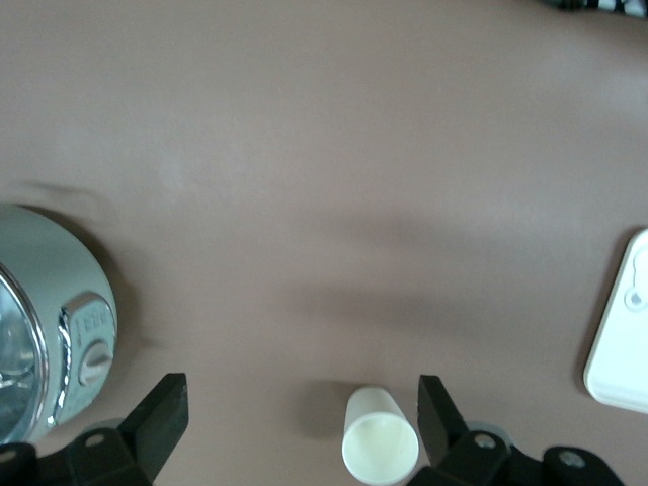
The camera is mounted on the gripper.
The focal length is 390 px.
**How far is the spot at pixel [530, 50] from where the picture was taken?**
43.4 cm

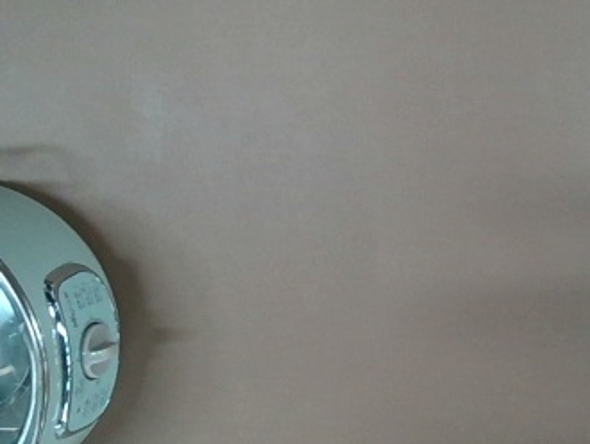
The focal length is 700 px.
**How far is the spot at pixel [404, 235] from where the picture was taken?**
56.5 cm

